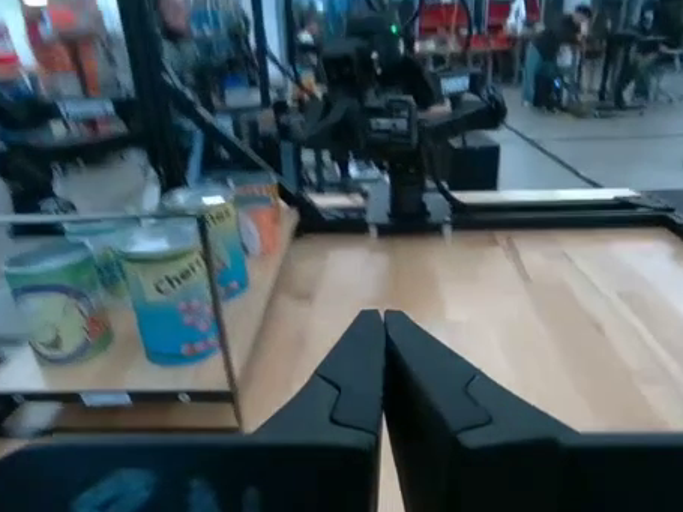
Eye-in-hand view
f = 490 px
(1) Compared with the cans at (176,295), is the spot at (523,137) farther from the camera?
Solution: yes
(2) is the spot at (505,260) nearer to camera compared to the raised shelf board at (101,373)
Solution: no
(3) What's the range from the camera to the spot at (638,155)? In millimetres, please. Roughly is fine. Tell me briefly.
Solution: Roughly 4263 mm.
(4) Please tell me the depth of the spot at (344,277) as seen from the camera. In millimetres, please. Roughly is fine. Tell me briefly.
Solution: 602 mm, roughly.
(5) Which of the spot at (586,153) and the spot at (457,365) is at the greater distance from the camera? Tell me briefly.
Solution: That's the spot at (586,153).
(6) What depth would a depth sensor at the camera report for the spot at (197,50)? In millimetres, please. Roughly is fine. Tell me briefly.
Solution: 2040 mm, roughly.
